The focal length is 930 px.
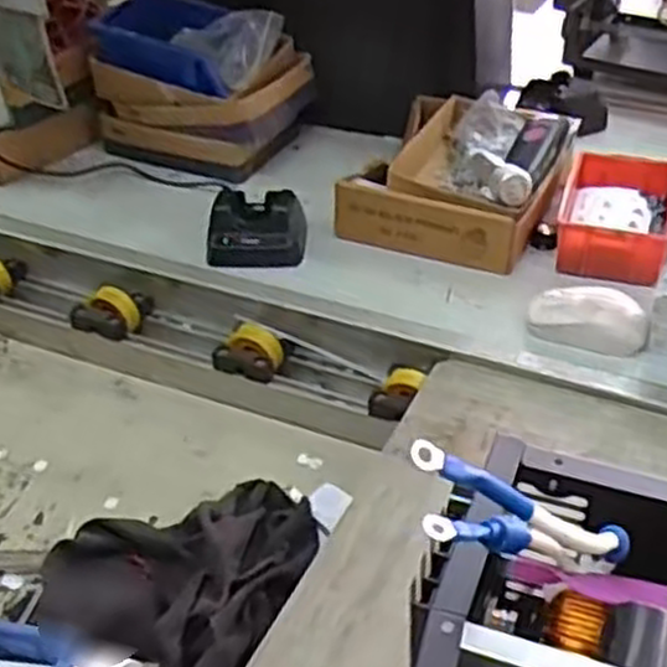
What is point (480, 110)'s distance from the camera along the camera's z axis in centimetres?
94.8

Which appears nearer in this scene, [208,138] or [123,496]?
[123,496]

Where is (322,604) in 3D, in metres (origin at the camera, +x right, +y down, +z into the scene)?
(-0.006, 0.164, 0.557)

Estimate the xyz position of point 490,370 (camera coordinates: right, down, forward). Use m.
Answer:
(0.122, 0.028, 0.712)

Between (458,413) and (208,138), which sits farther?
(208,138)

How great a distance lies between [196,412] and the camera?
79.5 centimetres

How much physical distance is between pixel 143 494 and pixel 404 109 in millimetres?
510

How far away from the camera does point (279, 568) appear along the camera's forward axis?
62.8 centimetres

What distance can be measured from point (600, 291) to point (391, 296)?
18.0 centimetres

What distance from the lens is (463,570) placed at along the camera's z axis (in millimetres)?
384

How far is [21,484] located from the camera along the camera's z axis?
75.6 centimetres

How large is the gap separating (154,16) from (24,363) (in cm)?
37.0

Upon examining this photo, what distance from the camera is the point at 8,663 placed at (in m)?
0.58

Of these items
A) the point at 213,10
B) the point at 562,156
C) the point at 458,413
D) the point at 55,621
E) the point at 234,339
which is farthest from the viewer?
the point at 213,10

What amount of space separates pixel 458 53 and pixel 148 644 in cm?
63.1

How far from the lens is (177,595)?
2.056 feet

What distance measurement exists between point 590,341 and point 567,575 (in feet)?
1.07

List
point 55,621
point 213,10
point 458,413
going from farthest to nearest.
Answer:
point 213,10
point 458,413
point 55,621

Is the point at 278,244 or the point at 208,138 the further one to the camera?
the point at 208,138

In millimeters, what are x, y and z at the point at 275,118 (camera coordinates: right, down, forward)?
(-58, -218, 955)

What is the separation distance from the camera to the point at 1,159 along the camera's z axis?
0.94 meters

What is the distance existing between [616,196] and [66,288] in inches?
20.53

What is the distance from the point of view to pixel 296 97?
38.63 inches
